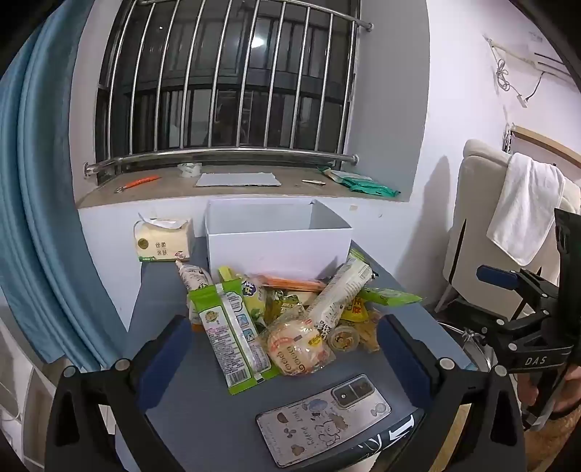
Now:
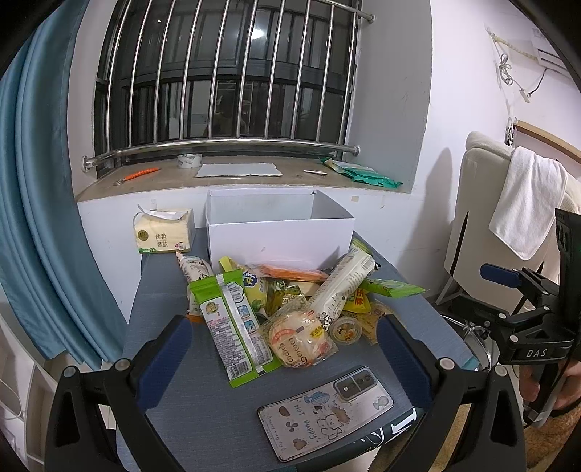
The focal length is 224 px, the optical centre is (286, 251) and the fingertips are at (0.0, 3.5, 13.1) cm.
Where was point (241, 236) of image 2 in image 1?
[240, 246]
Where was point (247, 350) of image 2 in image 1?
[245, 358]
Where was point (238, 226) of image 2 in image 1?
[237, 235]
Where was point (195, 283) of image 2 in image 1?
[195, 292]
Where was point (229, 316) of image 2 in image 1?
[228, 324]
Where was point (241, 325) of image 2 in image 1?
[240, 334]
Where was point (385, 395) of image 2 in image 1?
[383, 402]
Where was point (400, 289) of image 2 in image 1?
[397, 297]
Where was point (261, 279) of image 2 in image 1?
[260, 288]
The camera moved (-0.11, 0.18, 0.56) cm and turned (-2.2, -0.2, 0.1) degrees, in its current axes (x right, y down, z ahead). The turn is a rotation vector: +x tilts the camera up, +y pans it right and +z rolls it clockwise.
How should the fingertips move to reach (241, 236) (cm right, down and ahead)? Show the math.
In image 1: (240, 246)
Lens distortion: small
Without the rotation = (240, 246) rotated by (2.2, 0.2, -0.1) degrees = (241, 237)
Shift in y = 237 − 236 = 1 px, too small to triangulate
Depth ≈ 37.3 cm
Right of the camera = (x − centre x) × depth / focal length = (241 − 286) × 37.3 / 224 = -7.5 cm
Down from the camera = (y − centre y) × depth / focal length = (236 − 251) × 37.3 / 224 = -2.5 cm
Offset = (right, down, depth) − fingertips = (-7.5, -2.5, 37.3) − (0.0, 3.5, 13.1) = (-7.5, -6.0, 24.2) cm
Would the fingertips close on that exact spot? no
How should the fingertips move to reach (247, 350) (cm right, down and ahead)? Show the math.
In image 1: (245, 358)
Lens distortion: small
Without the rotation = (245, 358) rotated by (2.2, 0.2, -0.1) degrees = (247, 348)
Shift in y = 348 − 350 = -2 px, too small to triangulate
Depth ≈ 26.3 cm
Right of the camera ≈ -5.0 cm
Down from the camera ≈ 12.6 cm
Offset = (right, down, depth) − fingertips = (-5.0, 12.6, 26.3) − (0.0, 3.5, 13.1) = (-5.0, 9.1, 13.2) cm
Would the fingertips close on that exact spot? no
